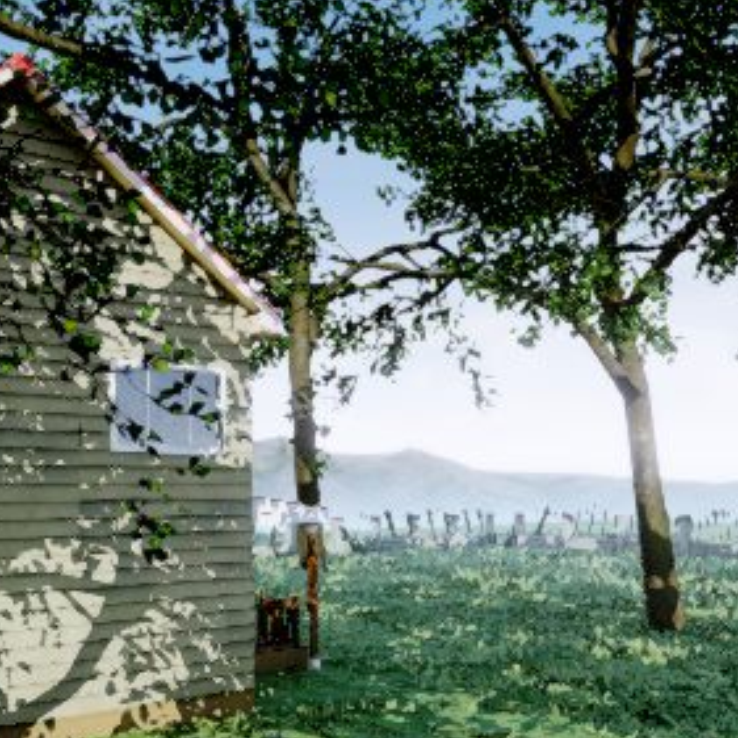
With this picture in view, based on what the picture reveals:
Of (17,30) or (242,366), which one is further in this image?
(242,366)

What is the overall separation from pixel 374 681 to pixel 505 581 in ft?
58.4

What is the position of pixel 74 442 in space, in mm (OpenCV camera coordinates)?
(-4255, 1067, 11495)

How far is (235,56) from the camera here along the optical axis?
19.4 feet

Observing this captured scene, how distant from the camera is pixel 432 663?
17131 mm

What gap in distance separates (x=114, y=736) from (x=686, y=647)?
12647mm

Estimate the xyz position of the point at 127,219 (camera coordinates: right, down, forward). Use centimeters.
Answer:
(-177, -107, 596)

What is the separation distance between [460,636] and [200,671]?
27.7 ft

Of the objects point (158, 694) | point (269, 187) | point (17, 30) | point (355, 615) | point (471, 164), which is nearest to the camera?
point (17, 30)

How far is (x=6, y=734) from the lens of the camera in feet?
33.7

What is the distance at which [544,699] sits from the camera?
14378mm

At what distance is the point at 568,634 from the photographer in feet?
67.7

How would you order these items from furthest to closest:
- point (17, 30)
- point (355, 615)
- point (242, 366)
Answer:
point (355, 615)
point (242, 366)
point (17, 30)

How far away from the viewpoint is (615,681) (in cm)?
1553

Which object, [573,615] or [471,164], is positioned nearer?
[573,615]

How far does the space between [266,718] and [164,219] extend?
7.88 meters

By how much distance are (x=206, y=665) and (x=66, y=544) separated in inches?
118

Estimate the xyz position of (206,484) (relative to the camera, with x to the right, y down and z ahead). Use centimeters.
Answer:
(-261, 184, 1290)

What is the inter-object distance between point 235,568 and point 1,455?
419 cm

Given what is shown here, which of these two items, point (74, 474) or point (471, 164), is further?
point (471, 164)

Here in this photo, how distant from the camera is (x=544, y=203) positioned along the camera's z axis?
87.3 ft

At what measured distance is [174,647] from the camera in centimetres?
1211

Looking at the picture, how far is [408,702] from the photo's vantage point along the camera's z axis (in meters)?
13.2
